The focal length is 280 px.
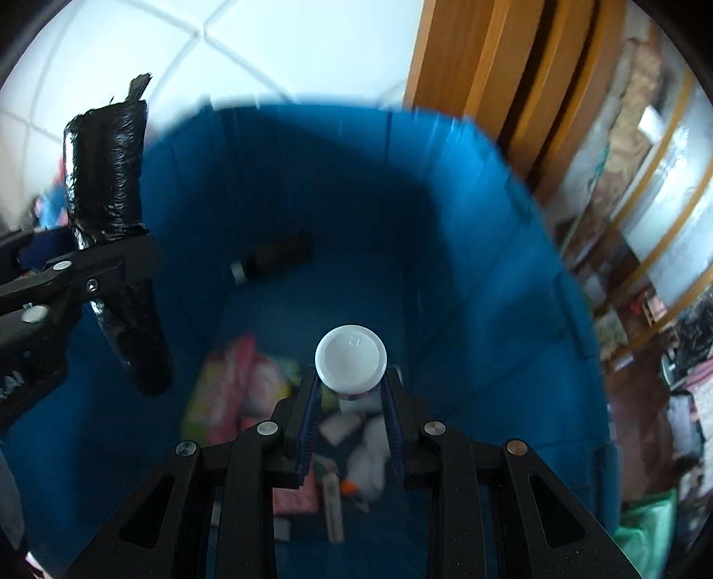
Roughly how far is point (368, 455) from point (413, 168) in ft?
1.381

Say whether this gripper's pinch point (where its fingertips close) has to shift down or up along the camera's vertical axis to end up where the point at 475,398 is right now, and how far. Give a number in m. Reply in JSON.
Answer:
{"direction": "down", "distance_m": 0.052}

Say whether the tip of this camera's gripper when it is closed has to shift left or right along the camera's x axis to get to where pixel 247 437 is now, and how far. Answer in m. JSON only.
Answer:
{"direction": "left", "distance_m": 0.033}

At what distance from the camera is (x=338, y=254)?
0.525 metres

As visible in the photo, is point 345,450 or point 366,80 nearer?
point 345,450

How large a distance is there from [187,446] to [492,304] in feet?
0.809

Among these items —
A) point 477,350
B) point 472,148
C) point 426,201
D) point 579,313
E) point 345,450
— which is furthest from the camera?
point 426,201

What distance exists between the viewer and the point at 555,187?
56.6cm

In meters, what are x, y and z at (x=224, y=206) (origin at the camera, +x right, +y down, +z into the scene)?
(-0.203, -0.157, 0.393)

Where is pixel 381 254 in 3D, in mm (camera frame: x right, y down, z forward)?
(61, -96, 534)

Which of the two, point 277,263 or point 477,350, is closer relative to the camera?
point 477,350

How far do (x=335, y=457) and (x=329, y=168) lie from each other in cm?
42.5

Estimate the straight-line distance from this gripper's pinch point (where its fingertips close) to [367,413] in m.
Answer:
0.246

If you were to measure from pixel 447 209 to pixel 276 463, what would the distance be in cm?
36.2

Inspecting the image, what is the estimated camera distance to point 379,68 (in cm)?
43.0

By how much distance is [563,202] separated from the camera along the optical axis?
585 mm

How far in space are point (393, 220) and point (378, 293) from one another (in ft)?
0.442

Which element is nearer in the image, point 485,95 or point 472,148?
point 472,148

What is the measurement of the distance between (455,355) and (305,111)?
38.4 cm

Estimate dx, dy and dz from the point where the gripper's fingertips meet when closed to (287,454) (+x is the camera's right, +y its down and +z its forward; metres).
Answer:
(-0.020, 0.009, -0.056)

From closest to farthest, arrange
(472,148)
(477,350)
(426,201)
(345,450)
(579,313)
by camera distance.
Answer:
(579,313) < (477,350) < (472,148) < (345,450) < (426,201)

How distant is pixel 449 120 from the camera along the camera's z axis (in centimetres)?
31.8

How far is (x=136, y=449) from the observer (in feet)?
0.648

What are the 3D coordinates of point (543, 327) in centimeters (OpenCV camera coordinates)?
(13.7, 1.6, 15.9)

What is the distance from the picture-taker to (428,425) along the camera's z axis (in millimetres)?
79

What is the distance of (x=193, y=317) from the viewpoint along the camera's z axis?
0.339 m

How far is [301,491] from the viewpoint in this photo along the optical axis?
25.3cm
